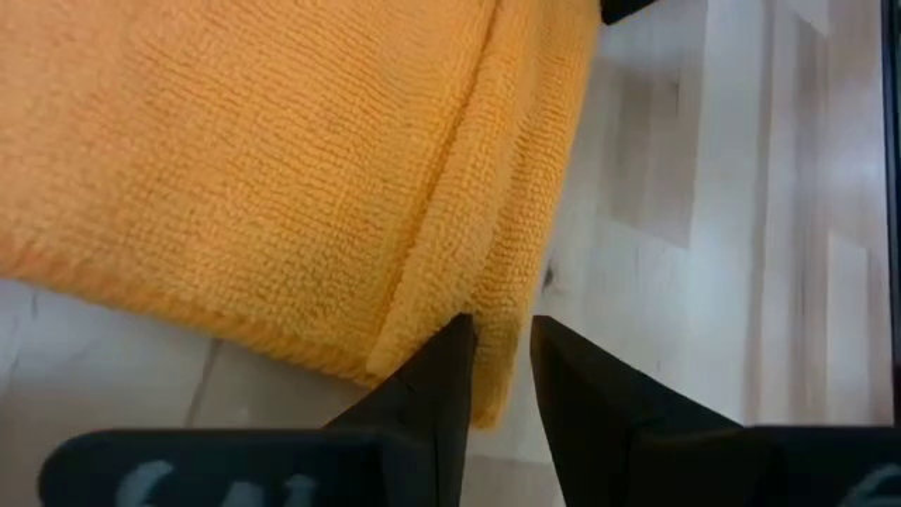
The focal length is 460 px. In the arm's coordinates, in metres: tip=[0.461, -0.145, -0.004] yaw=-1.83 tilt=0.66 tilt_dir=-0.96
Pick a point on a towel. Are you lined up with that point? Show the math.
Towel: pixel (283, 159)
Spot straight below the gripper: (493, 337)
Gap right in the picture ≈ -0.050 m
Gap up in the picture ≈ 0.039 m
Picture right, in the arm's axes = (cos(yaw), sin(yaw)) = (cos(-1.83), sin(-1.83)) = (-0.256, -0.967)
Picture up, in the arm's axes = (-sin(yaw), cos(yaw)) = (0.967, -0.256)
Move = gap right · picture right + gap up · picture up = -0.050 · (-0.256, -0.967) + 0.039 · (0.967, -0.256) = (0.051, 0.038) m
Target = tip + move = (0.461, -0.145) + (0.051, 0.038) = (0.512, -0.107) m
Length of the move = √(0.051² + 0.038²) = 0.064 m
Lined up (within 0.02 m)? 0.064 ≥ 0.02, so no
